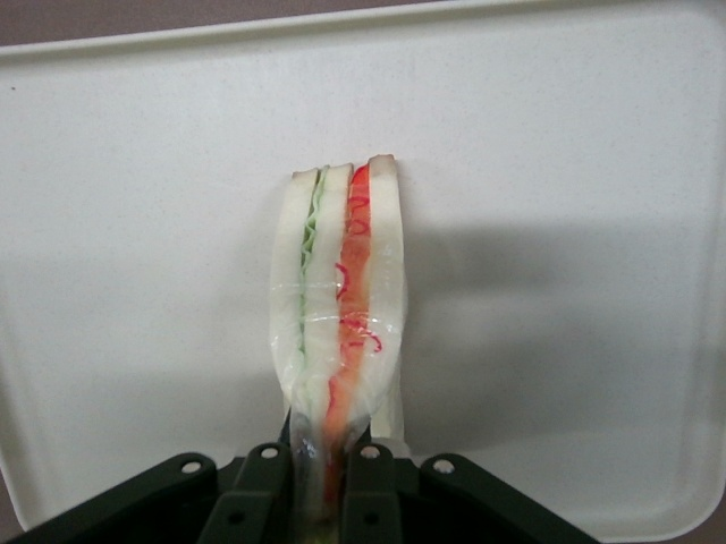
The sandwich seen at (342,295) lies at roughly 0.147 meters from the camera.
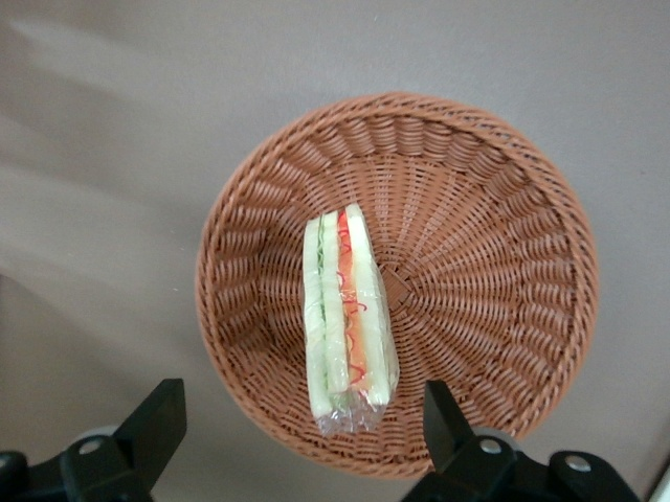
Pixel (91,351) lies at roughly 0.390 meters from the camera.
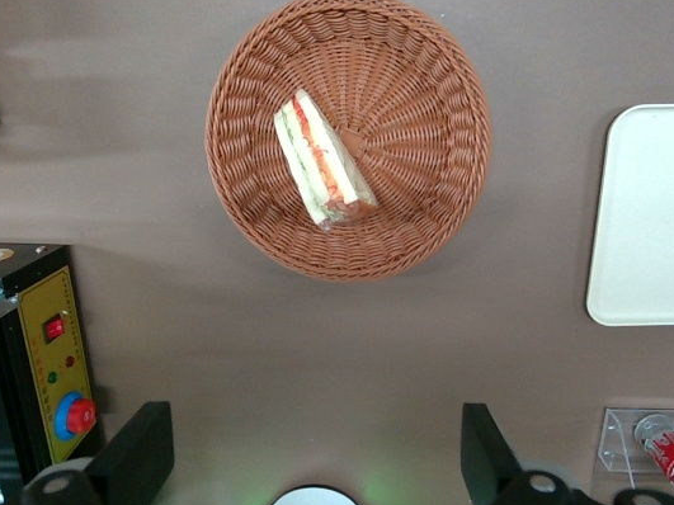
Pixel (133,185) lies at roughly 0.592 meters from the camera.
